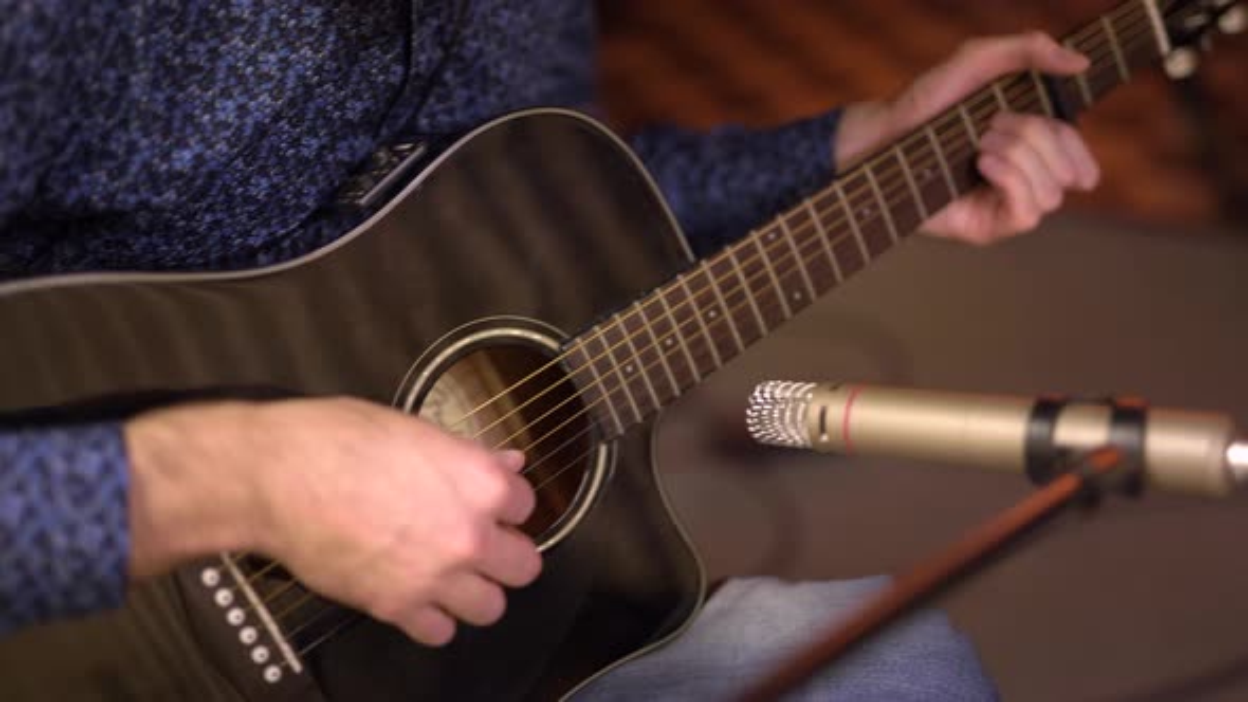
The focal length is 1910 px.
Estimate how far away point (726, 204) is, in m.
1.192
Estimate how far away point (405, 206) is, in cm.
95.8
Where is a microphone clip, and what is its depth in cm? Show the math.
Location: (1081, 462)
Edges: (1026, 445), (1143, 453)
Span in the image = sqrt((1143 - 1026)^2 + (453 - 445)^2) = 117 px
True span ≈ 4.7 cm
Distance = focal length * true span / span in the image = 1910 * 4.7 / 117 = 76.7 cm
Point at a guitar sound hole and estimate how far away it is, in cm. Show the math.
Location: (523, 423)
Edges: (466, 354), (584, 504)
Span in the image = sqrt((584 - 466)^2 + (504 - 354)^2) = 191 px
True span ≈ 9.8 cm
Distance = focal length * true span / span in the image = 1910 * 9.8 / 191 = 98.0 cm
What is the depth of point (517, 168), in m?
0.997
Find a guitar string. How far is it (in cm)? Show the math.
Location: (785, 275)
Edges: (284, 612), (1090, 47)
Span in the image = sqrt((1090 - 284)^2 + (612 - 47)^2) = 984 px
True span ≈ 57.3 cm
Distance = focal length * true span / span in the image = 1910 * 57.3 / 984 = 111.2 cm
